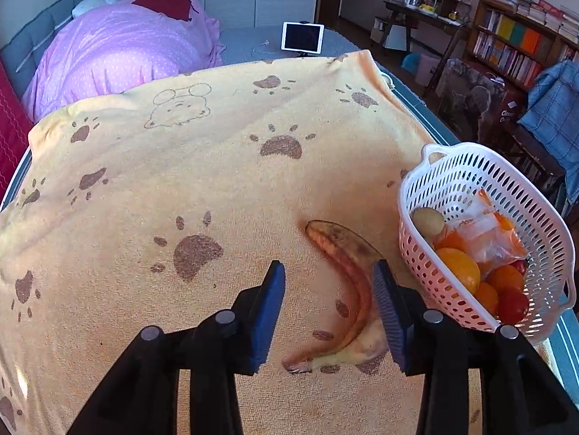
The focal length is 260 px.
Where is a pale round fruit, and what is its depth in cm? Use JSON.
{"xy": [426, 221], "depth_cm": 20.5}
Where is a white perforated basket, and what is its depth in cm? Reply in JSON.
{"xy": [421, 267], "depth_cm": 16.9}
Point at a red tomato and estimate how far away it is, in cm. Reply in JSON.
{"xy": [512, 304], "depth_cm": 15.5}
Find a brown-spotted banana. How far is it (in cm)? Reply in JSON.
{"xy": [365, 295], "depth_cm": 18.7}
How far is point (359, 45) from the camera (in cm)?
308.8
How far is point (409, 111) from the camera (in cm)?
37.5
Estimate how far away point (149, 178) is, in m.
0.225
